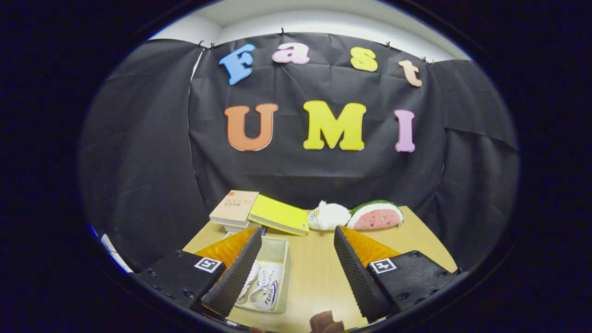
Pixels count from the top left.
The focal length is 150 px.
Question: Compute the norm of the vector from the small square marker seen at (207, 264) to the white plush toy seen at (328, 216).
Answer: 58.3cm

Question: Point (244, 163) vs the like marker seen at (383, 266), which is nearer the lens?
Answer: the like marker seen at (383, 266)

Question: Please tell me the depth of the yellow-green notebook seen at (280, 215) as seen from the camera.
Answer: 58.8cm

Question: Let me check the distance from the watermelon-slice plush seen at (375, 215) to the tan book seen at (234, 208).
Answer: 61.1cm

Question: How far is point (203, 254) from where the picture was taken?
Answer: 7.4cm

